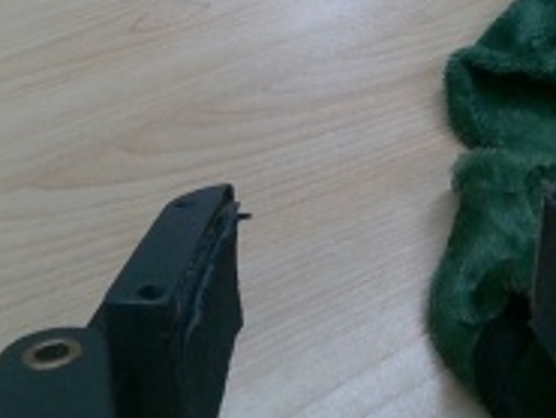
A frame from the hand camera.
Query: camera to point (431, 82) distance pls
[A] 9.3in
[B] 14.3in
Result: [A] 9.3in
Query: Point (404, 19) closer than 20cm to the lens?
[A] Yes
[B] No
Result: [B] No
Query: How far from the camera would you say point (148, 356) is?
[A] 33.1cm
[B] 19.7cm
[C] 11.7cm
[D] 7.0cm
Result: [D] 7.0cm
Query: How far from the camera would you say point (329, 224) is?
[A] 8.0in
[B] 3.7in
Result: [A] 8.0in
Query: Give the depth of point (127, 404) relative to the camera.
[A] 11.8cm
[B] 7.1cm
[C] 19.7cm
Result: [B] 7.1cm
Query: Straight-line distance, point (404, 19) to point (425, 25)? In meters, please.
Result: 0.009m
